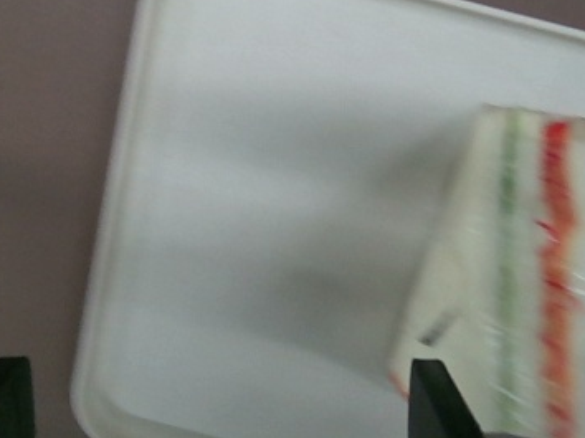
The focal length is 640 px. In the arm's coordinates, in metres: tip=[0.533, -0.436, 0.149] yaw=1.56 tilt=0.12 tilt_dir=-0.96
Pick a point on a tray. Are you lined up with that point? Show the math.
Tray: pixel (299, 96)
Going straight down, the gripper lands at: (277, 200)
Gap right in the picture ≈ 0.011 m
Gap up in the picture ≈ 0.049 m
Picture right, in the arm's axes = (cos(yaw), sin(yaw)) = (cos(1.56), sin(1.56)) = (0.011, 1.000)
Picture up, in the arm's axes = (-sin(yaw), cos(yaw)) = (-1.000, 0.011)
Move = gap right × picture right + gap up × picture up = 0.011 × (0.011, 1.000) + 0.049 × (-1.000, 0.011) = (-0.049, 0.012) m
Goal = tip + move = (0.533, -0.436) + (-0.049, 0.012) = (0.484, -0.424) m
Length of the move = √((-0.049)² + 0.012²) = 0.050 m
Lined up (within 0.02 m)? 0.050 ≥ 0.02, so no
